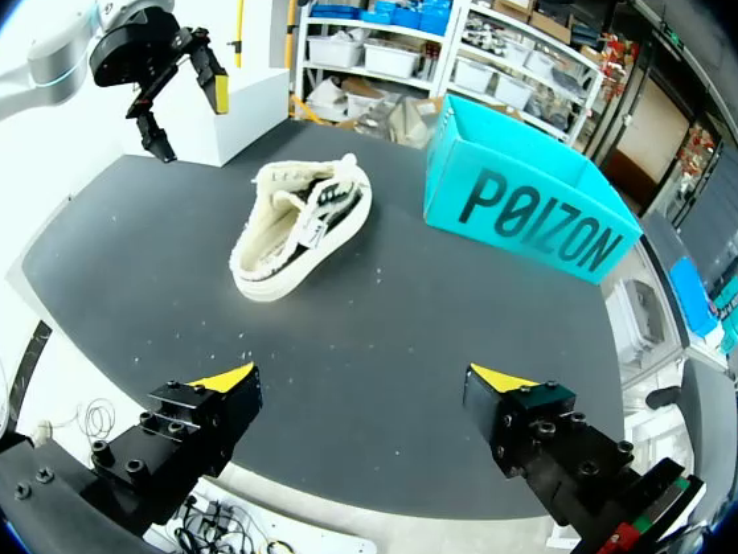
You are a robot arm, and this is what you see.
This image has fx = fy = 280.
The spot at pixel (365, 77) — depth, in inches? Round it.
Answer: 80 inches.
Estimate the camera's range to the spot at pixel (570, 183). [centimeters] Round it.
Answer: 54 centimeters.
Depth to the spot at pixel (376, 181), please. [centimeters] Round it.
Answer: 49 centimeters.
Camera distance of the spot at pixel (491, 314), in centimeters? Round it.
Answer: 35 centimeters.
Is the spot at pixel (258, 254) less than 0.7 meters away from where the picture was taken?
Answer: Yep.
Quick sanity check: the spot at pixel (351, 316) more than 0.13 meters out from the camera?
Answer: Yep.
